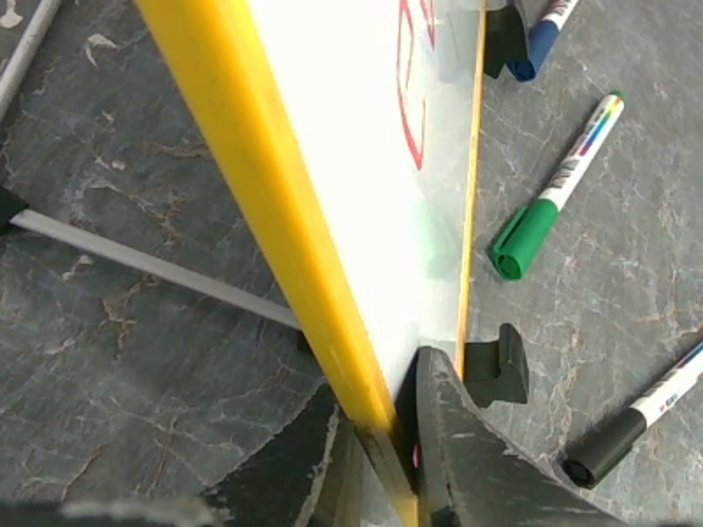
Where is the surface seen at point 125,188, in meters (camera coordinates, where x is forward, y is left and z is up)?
(0.216, 0.062, 0.021)

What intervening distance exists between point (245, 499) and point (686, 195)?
1.139 feet

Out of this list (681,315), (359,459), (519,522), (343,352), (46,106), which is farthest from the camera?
(681,315)

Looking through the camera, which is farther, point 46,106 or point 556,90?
point 556,90

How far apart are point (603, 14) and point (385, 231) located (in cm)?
34.6

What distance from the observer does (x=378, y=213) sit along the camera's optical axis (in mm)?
105

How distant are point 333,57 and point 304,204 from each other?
0.063ft

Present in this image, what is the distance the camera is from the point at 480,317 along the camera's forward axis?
26.5 cm

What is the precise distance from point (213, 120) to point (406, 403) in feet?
0.242

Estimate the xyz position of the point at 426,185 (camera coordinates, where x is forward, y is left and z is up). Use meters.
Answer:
(0.151, -0.015, 0.015)

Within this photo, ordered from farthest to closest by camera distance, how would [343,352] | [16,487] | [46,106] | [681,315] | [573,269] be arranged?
1. [681,315]
2. [573,269]
3. [46,106]
4. [16,487]
5. [343,352]

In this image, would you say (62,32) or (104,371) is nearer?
(104,371)

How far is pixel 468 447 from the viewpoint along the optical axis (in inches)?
3.70

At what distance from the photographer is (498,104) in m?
0.321

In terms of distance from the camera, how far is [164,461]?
0.191 m

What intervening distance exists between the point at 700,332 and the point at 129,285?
25.0 centimetres

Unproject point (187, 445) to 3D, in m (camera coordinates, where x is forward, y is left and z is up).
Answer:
(0.196, 0.041, -0.046)

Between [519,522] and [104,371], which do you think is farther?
[104,371]

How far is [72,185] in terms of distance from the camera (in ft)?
0.686

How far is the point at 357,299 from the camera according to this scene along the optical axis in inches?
3.62

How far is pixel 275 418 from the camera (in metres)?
0.211

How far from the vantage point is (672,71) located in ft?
1.369
